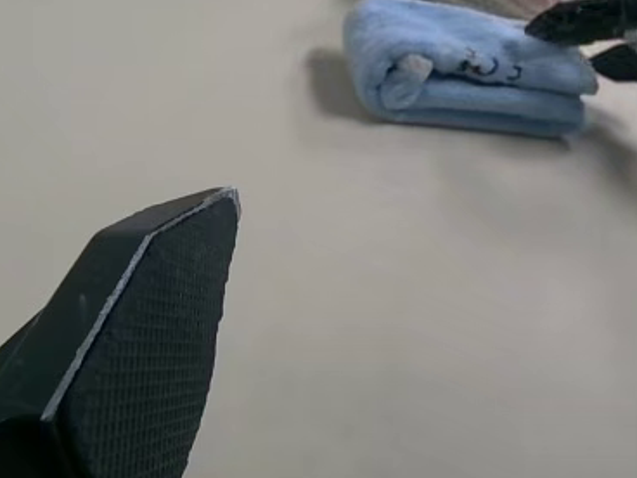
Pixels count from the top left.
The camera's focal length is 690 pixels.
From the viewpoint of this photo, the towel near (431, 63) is 39.8 centimeters away.
